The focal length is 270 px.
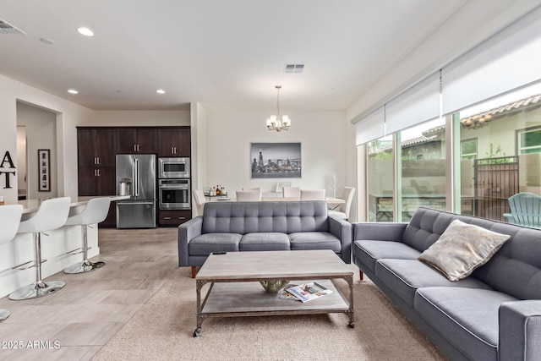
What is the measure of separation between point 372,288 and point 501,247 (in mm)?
1228

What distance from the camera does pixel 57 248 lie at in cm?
340

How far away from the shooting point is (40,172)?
5809 millimetres

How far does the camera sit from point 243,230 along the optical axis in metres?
3.52

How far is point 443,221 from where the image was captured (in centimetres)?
250

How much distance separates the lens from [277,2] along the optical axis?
263 cm

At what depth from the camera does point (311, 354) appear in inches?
68.2

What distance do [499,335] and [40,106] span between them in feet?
23.3

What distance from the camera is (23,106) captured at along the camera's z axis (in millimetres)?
5742

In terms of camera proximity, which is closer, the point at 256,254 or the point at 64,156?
the point at 256,254

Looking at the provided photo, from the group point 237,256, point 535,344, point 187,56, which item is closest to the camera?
point 535,344

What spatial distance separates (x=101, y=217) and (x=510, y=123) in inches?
185

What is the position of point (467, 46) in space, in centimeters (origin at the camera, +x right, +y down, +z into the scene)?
(184, -126, 252)

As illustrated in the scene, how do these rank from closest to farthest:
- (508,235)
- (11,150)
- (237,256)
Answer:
(508,235), (237,256), (11,150)

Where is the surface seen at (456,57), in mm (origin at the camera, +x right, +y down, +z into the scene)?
(1868, -1234, 2719)

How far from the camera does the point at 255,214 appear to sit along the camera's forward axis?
3646 mm

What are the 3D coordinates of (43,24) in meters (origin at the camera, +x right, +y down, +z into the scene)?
(-2.49, -1.71, 2.96)

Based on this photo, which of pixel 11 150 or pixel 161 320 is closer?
pixel 161 320

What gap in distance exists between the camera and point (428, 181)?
3717mm

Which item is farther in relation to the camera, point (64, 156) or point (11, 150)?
point (64, 156)

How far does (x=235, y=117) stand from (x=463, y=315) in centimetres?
625

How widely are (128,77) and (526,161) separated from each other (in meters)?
5.32

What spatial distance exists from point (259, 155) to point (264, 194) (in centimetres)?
99
